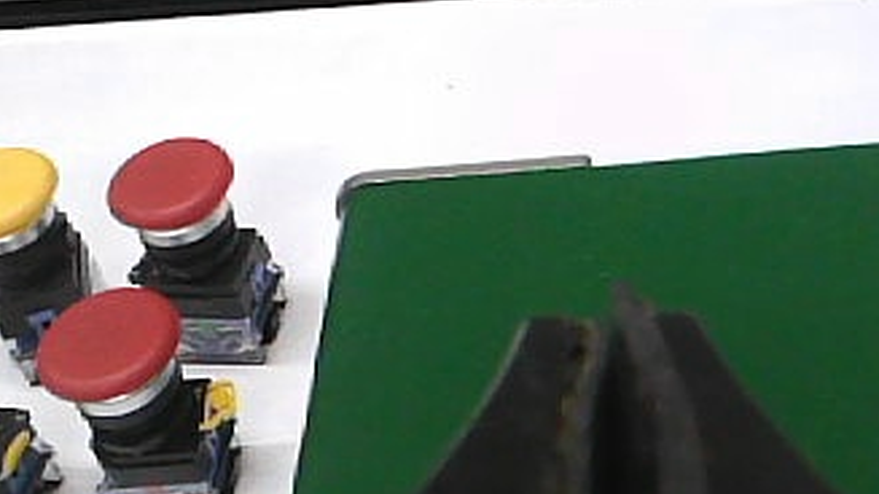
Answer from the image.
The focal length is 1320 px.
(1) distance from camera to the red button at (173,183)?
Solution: I'd say 40.7 cm.
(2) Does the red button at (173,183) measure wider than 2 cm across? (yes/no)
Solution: Yes
